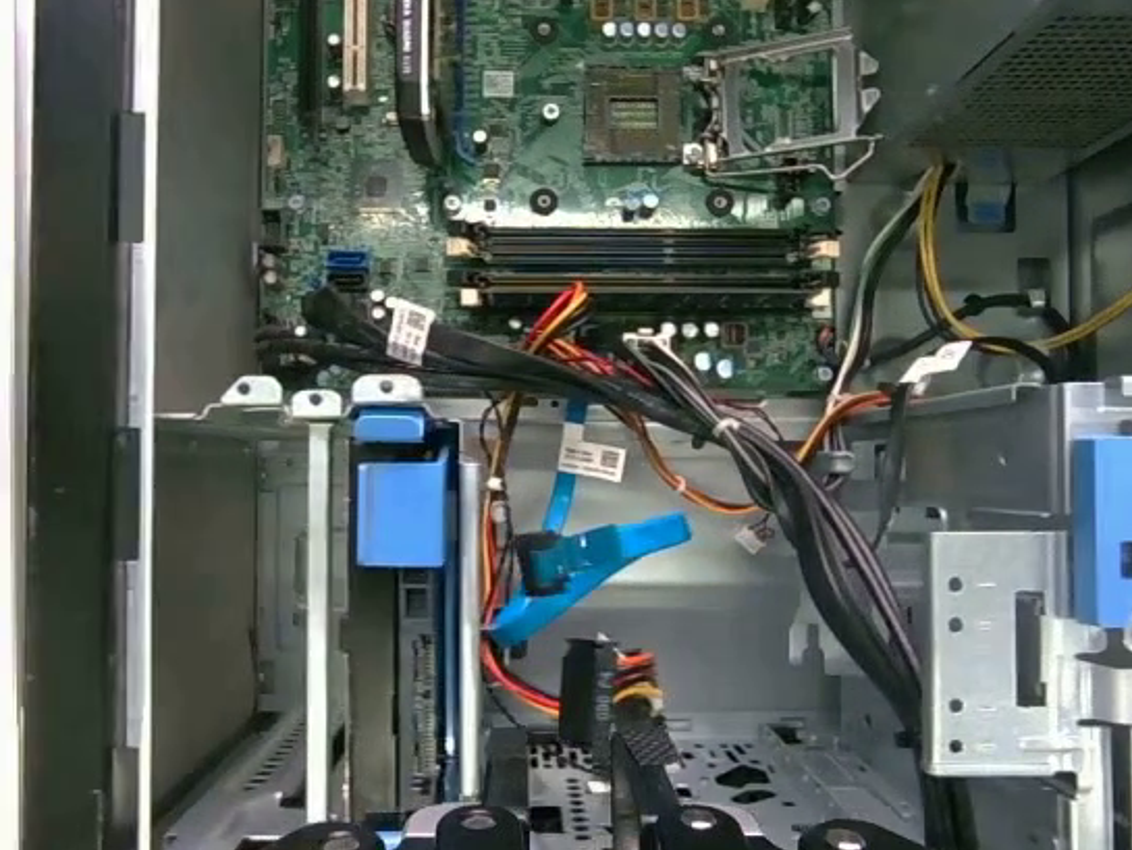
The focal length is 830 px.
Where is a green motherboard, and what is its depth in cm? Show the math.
Position in the image: (551, 169)
Edge pixels: (264, 158), (829, 169)
Span in the image = sqrt((829 - 264)^2 + (169 - 158)^2) = 565 px
Physical span: about 23.3 cm
Distance from the camera = focal length * physical span / span in the image = 830 * 23.3 / 565 = 34.2 cm
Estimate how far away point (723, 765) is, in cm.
32.5
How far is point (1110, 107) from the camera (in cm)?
28.5
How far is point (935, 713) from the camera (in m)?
0.202
